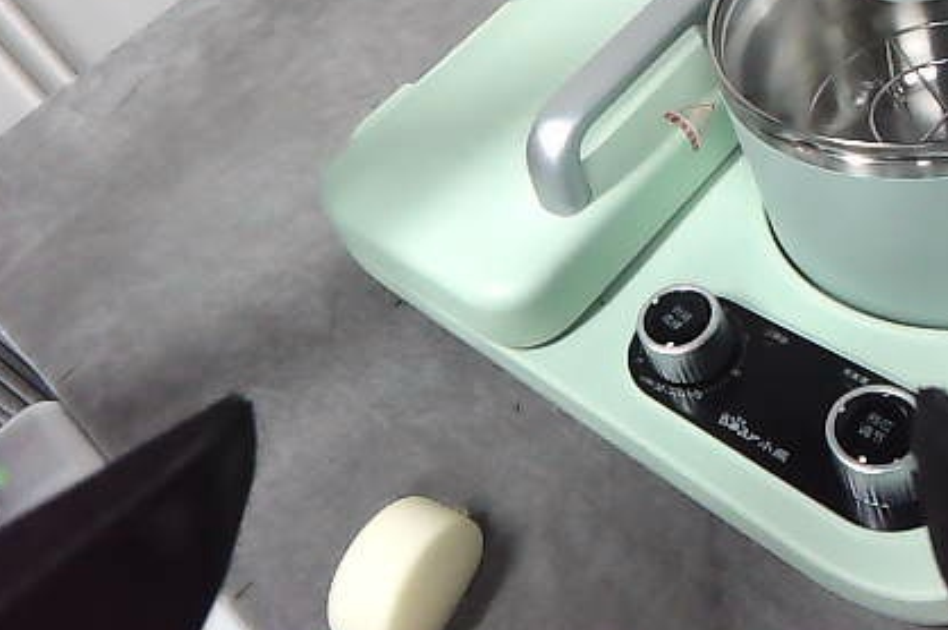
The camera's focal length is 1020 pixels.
To grasp the smooth bun near (402,583), the jaws have to slide left.
The gripper's vertical error to the smooth bun near (402,583), expressed in its own frame, is 21.0 cm down.
Ignoring sideways offset, the smooth bun near (402,583) is ahead of the fingertips along the approach axis by 20.2 cm.
